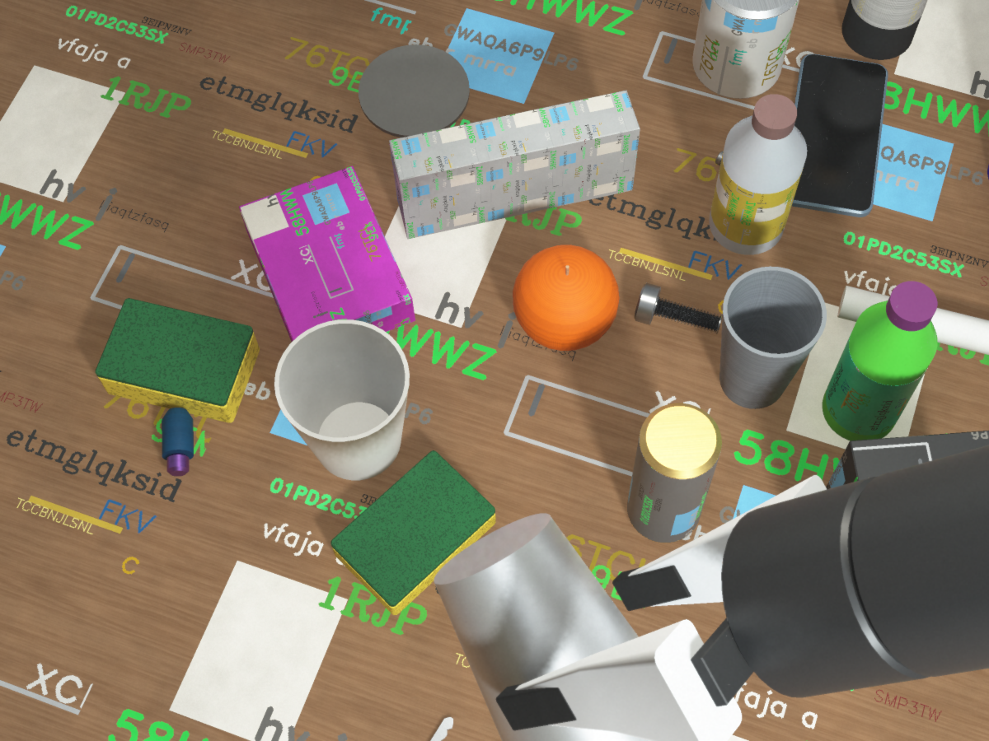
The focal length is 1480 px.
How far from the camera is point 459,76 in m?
1.234

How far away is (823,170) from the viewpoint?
1182 millimetres

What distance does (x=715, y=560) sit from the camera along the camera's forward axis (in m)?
0.649

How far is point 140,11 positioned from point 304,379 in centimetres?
42.4

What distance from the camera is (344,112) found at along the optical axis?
1.225 meters

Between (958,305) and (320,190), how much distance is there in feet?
1.641

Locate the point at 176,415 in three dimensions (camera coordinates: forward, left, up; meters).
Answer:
(1.084, 0.233, -0.033)

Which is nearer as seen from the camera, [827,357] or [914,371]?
[914,371]

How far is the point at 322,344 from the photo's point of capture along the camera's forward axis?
1.035 m

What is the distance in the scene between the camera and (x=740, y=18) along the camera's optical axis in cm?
113.0

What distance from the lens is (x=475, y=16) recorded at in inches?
49.81

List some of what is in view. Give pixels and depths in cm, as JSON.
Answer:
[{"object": "cup", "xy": [528, 615], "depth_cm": 63.4}, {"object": "bottle", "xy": [758, 178], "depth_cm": 106.5}]

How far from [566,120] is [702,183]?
141mm

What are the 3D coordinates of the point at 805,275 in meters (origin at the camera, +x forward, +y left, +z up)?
(1.151, -0.242, 0.074)

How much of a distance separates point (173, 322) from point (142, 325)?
0.074 ft

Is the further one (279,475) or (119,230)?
(119,230)

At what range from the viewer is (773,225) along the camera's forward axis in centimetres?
112.5

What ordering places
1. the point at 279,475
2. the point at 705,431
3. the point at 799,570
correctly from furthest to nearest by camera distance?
the point at 279,475, the point at 705,431, the point at 799,570
